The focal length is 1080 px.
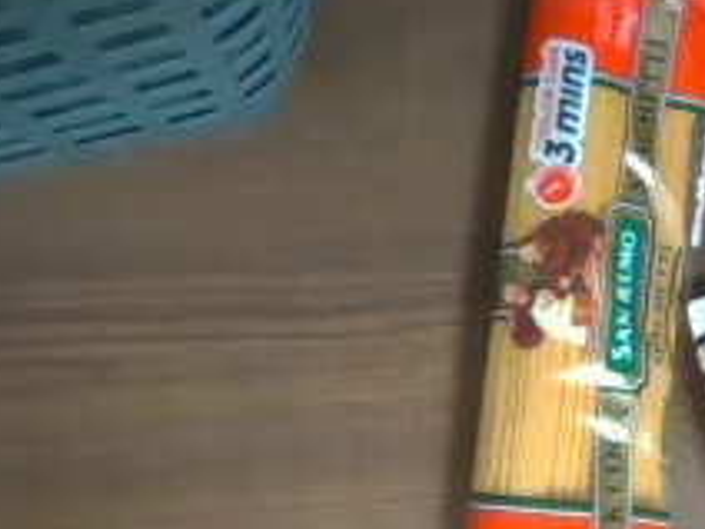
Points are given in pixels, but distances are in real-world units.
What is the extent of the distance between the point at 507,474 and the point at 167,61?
0.199m

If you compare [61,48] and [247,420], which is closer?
[61,48]

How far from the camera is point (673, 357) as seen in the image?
45.6 cm

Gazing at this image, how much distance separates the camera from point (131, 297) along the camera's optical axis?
49.6cm

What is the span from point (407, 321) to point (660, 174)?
12.8cm

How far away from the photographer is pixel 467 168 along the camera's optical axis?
0.492 metres

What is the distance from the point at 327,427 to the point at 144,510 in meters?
0.081

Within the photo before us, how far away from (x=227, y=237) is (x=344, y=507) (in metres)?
0.128

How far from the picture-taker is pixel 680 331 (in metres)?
0.460

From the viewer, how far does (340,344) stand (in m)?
0.481

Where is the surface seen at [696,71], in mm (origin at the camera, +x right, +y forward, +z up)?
(151, 457, 85)

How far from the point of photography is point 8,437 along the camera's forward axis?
19.24 inches

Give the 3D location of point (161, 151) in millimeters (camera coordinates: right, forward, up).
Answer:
(-80, 509, 50)

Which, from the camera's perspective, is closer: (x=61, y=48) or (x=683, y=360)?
(x=61, y=48)

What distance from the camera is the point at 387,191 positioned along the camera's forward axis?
1.620ft

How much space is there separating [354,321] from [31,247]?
0.141 metres

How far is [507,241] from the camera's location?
0.456 meters

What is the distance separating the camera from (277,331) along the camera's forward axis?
485 mm

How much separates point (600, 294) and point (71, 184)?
236 millimetres

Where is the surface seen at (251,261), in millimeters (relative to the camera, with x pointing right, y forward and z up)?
(-41, 493, 1)
